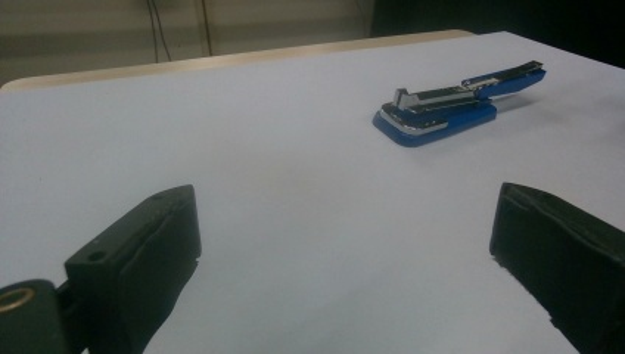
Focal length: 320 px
estimated depth of the point at (x=140, y=47):
126 cm.
which farther the point at (x=260, y=151) or the point at (x=466, y=278):
The point at (x=260, y=151).
camera range to the point at (x=25, y=183):
22 cm.
the point at (x=72, y=140) depth from viewpoint:
27 cm.
distance from camera to the point at (x=92, y=53):
119 cm.
the point at (x=260, y=151) to the point at (x=72, y=140) straight line:
16 cm.
